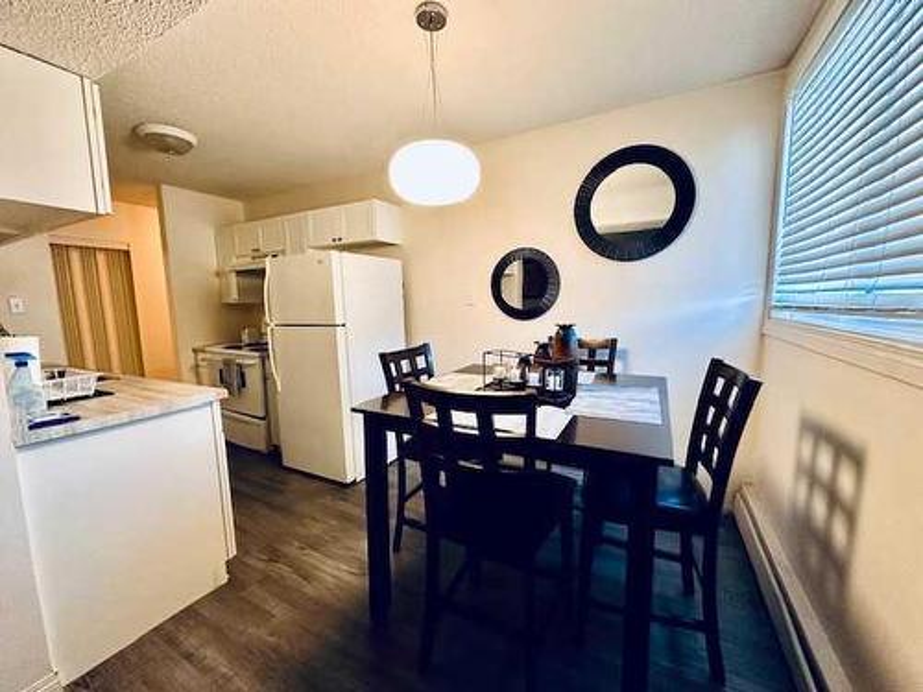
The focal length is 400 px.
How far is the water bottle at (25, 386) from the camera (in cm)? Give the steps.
Opposite edges: (16, 352), (30, 428)
Actual size ≈ 26.7 cm
Size in pixels = √((30 − 16)² + (428 − 352)²) = 77 px
Depth = focal length × actual size / size in pixels = 400 × 26.7 / 77 = 138.7 cm
